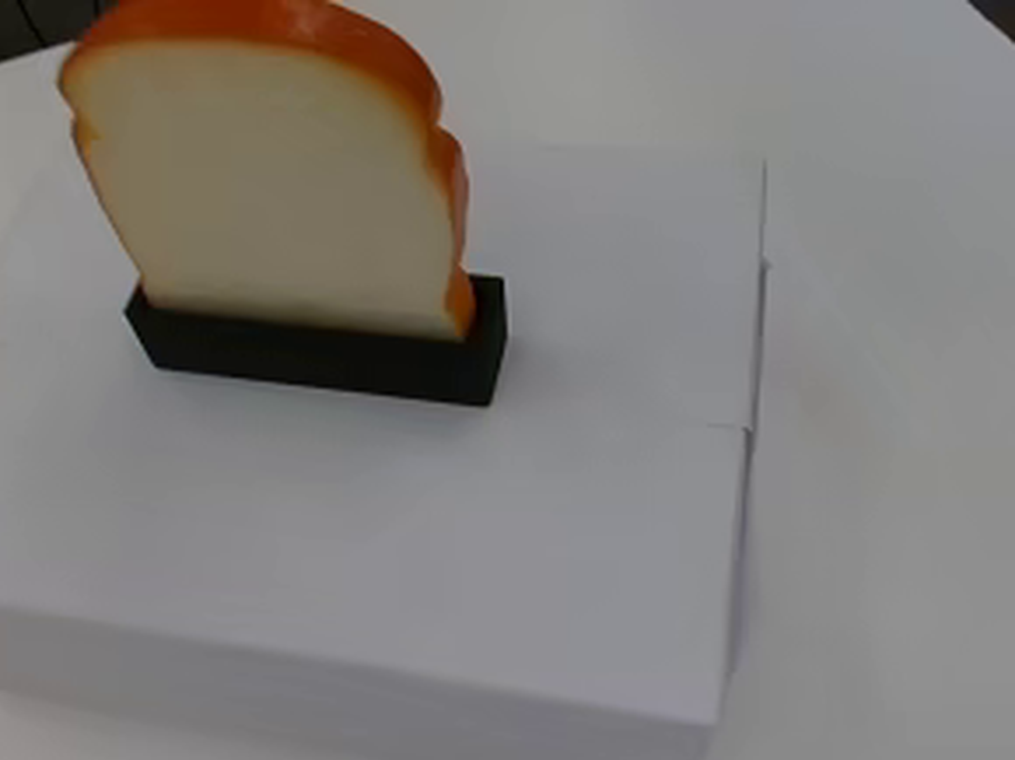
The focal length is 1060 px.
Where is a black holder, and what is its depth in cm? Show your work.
Location: (341, 358)
Opposite edges: (141, 341), (505, 341)
Apparent size = 505 - 141 = 364 px
True size: about 12.0 cm
Distance = focal length * true size / apparent size = 1060 * 12.0 / 364 = 34.9 cm
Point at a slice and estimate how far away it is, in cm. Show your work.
Location: (278, 173)
Opposite edges: (89, 169), (463, 169)
Apparent size = 463 - 89 = 374 px
True size: about 10.4 cm
Distance = focal length * true size / apparent size = 1060 * 10.4 / 374 = 29.5 cm
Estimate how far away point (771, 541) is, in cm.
43.2
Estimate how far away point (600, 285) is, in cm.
36.7
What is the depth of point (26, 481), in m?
0.346
